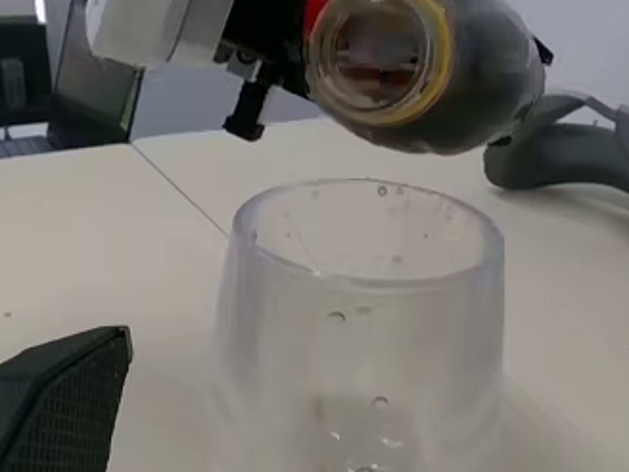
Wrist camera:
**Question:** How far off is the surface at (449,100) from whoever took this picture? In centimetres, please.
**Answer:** Somewhere near 17.0 centimetres.

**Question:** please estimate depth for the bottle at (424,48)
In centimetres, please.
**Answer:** That's 16.6 centimetres.

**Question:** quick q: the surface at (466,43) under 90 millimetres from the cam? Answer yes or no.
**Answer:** no

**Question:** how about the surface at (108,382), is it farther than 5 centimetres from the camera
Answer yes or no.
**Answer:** yes

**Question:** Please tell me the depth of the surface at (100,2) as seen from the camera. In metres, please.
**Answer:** Around 0.172 metres.

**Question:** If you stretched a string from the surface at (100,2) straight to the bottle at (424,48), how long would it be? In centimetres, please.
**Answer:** I'd say 7.3 centimetres.

